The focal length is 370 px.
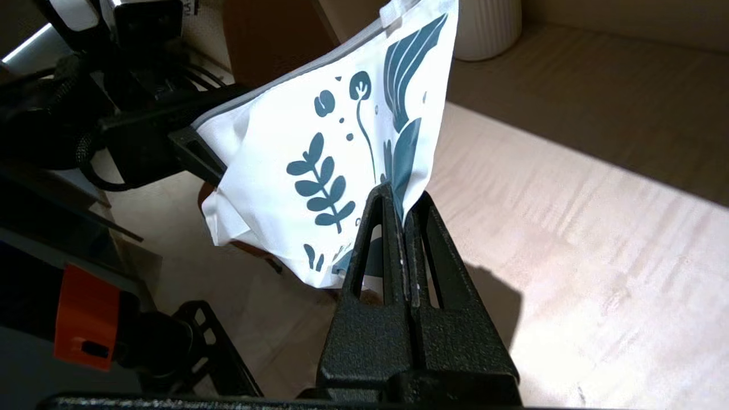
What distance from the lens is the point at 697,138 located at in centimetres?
29.4

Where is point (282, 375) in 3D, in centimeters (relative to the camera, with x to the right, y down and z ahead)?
(-26.3, 54.6, 116.2)

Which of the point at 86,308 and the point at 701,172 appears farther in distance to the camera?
the point at 86,308

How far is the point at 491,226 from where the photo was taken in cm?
32.6

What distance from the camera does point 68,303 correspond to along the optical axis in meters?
0.42

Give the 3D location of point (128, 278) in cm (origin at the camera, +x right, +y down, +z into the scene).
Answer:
(-107.1, 34.1, 166.1)

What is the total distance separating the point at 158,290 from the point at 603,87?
1.82m

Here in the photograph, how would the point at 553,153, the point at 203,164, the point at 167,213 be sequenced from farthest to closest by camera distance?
the point at 167,213 → the point at 553,153 → the point at 203,164

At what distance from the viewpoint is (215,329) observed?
0.63m

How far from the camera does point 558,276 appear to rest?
0.925 feet

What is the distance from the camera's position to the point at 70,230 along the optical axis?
5.388 ft

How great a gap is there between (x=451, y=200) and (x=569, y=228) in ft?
0.34

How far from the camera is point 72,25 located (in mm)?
266

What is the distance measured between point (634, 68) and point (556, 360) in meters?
0.29

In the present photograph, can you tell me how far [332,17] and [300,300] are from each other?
3.348 feet

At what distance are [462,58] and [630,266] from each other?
0.29 m

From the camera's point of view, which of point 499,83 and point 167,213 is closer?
point 499,83

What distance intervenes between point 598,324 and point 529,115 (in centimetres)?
20.8

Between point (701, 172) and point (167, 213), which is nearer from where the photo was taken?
point (701, 172)

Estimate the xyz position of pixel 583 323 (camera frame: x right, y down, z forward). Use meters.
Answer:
(0.155, 0.085, 0.259)

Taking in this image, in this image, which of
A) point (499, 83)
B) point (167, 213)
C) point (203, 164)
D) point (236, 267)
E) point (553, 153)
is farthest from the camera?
point (167, 213)

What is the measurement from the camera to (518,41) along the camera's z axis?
43.1cm

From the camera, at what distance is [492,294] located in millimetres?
295
